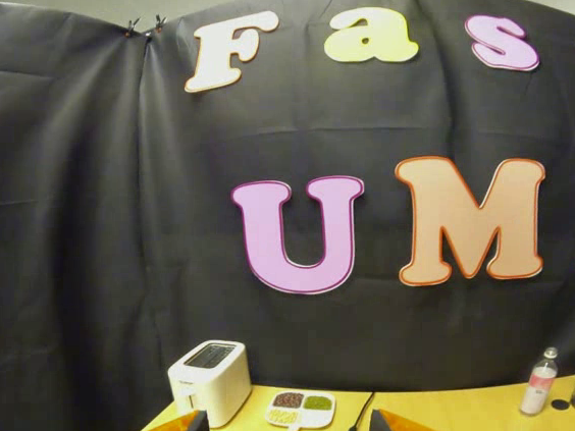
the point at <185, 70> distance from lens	0.805 m.
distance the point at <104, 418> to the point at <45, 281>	0.417 m.
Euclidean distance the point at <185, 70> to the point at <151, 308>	0.743 m.
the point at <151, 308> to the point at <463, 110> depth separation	0.142 m.
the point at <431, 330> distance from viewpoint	0.629 m.
